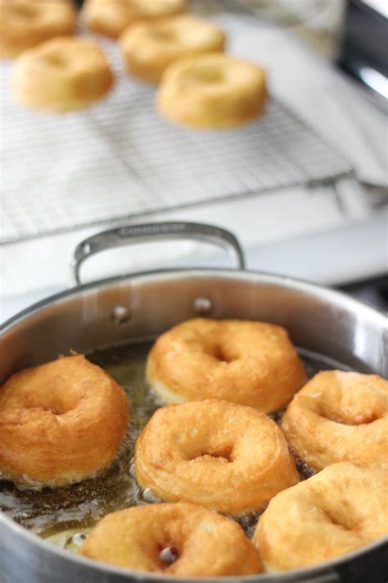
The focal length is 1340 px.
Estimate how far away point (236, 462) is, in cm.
72.3
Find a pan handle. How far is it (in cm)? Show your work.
Location: (154, 234)
Opposite edges: (75, 248), (232, 234)
Apparent span = √((232 - 75)² + (248 - 234)²) = 158 px
Real span ≈ 9.8 cm
Depth = focal length × real span / apparent span = 1340 × 9.8 / 158 = 83.1 cm
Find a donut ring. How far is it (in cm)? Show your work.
Location: (214, 456)
Opposite edges: (135, 446), (294, 466)
Apparent span = √((294 - 135)² + (466 - 446)²) = 160 px
Real span ≈ 8.7 cm
Depth = focal length × real span / apparent span = 1340 × 8.7 / 160 = 72.9 cm
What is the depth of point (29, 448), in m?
0.734
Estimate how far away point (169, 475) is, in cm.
71.3
